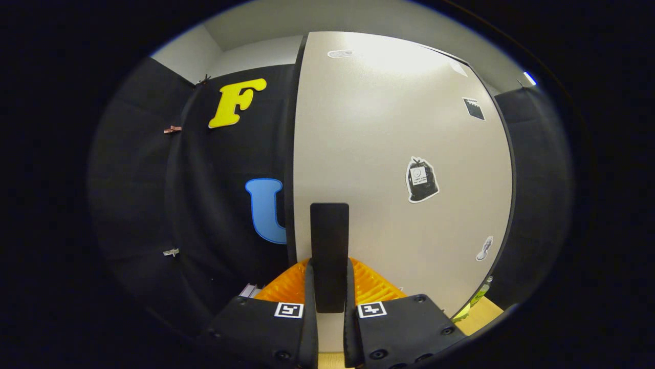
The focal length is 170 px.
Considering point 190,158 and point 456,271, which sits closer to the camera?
point 456,271

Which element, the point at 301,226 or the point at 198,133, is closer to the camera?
the point at 301,226

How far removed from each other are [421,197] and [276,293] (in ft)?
0.58

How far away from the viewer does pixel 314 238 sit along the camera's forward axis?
13.1 cm

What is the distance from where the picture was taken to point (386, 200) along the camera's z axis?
17.2 centimetres

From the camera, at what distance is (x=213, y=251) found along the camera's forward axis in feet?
2.08

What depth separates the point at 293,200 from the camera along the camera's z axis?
169 mm

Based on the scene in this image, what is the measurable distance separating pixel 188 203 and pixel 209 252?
30.4 centimetres

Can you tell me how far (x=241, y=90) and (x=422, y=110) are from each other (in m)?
0.83

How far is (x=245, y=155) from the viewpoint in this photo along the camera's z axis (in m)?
0.64

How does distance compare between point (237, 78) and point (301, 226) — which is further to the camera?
point (237, 78)

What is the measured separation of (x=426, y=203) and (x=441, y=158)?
67 mm

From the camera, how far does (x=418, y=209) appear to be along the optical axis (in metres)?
0.17

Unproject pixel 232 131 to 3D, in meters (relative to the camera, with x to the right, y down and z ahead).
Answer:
(-0.446, -0.306, 0.618)

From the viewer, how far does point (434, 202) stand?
0.566ft

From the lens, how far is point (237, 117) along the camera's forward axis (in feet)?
2.00

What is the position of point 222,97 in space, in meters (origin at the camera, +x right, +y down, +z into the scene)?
(-0.553, -0.548, 0.585)
